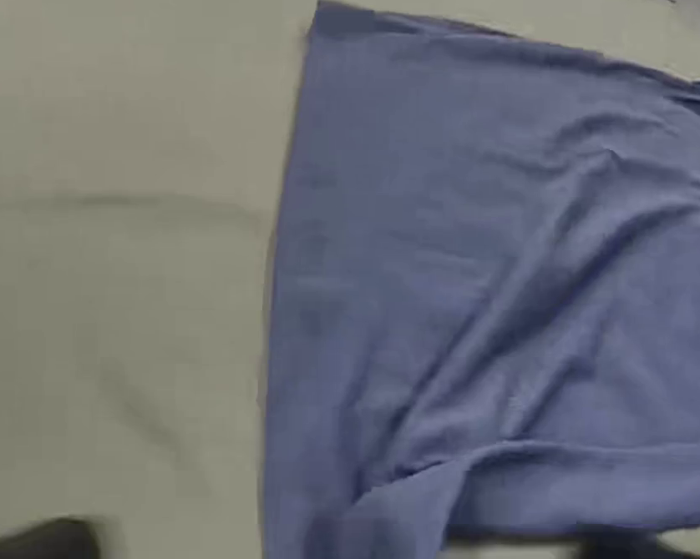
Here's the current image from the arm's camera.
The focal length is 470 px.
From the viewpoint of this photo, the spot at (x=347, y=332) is 19.6 cm away.
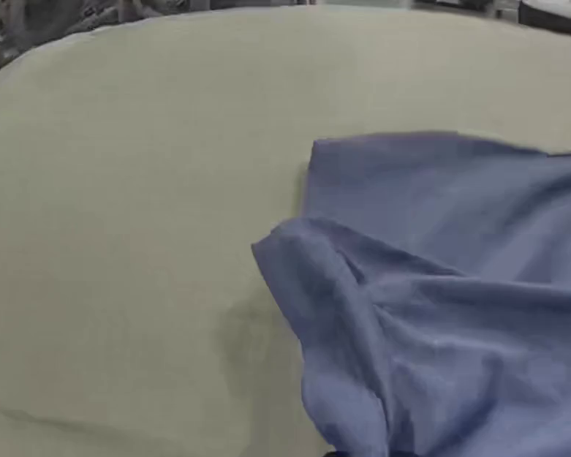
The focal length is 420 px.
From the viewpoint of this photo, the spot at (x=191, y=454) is 17.2 cm away.
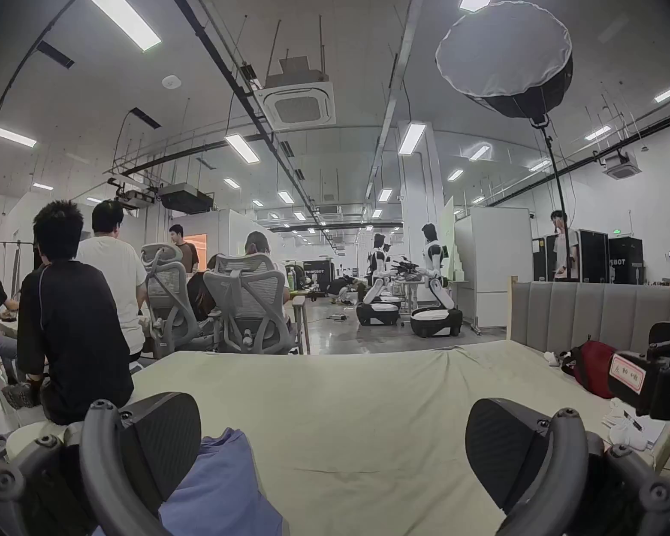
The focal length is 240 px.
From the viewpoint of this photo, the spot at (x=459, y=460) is 38.0 cm away.
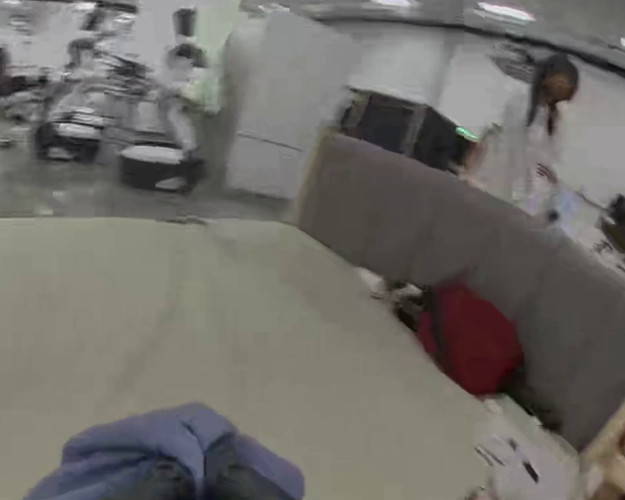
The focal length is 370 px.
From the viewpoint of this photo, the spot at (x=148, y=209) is 255.6 cm away.
